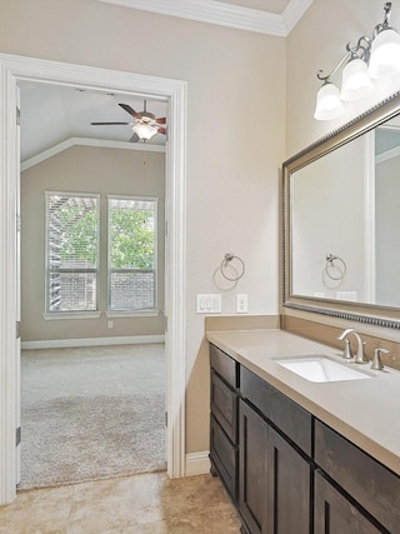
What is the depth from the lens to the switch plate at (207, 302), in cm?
247.9
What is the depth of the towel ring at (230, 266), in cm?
252.9
